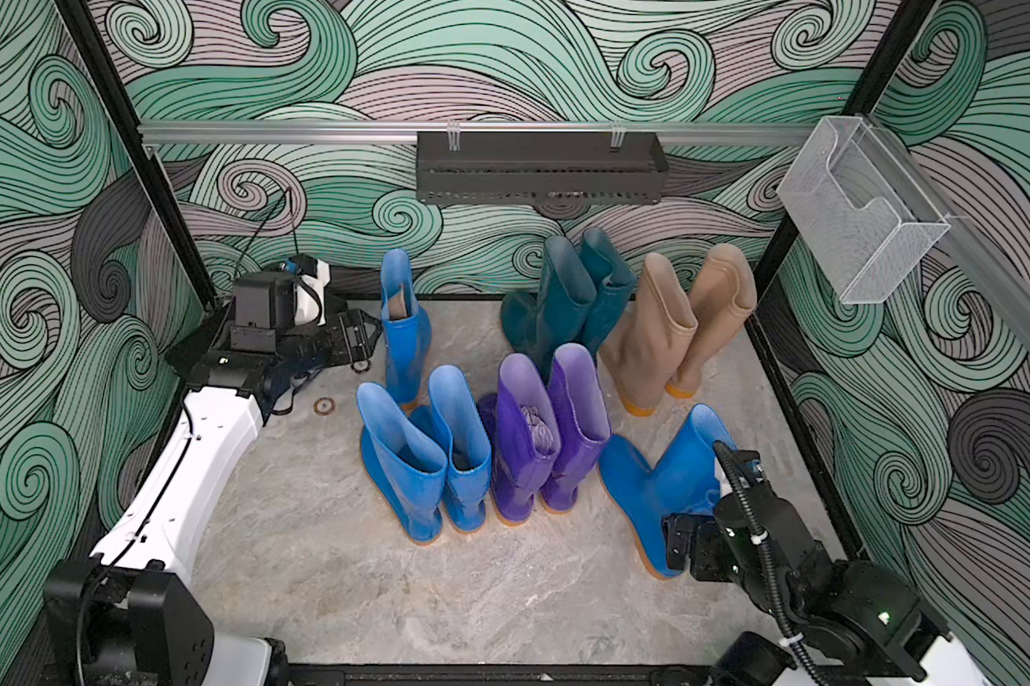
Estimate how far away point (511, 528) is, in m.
0.902
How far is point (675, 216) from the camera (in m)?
1.120
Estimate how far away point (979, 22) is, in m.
0.738
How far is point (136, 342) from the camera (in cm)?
101.3
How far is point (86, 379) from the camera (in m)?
0.875
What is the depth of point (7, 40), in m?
0.721
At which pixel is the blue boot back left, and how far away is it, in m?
(407, 473), 0.694 m
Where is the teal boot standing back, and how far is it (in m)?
(541, 321), 0.987 m
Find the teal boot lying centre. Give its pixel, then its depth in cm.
(612, 288), 89.0 cm
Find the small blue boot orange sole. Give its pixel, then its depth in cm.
(408, 328), 85.1 cm
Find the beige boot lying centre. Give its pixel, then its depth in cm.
(726, 288), 91.8 cm
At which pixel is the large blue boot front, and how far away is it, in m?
(468, 473), 0.678 m
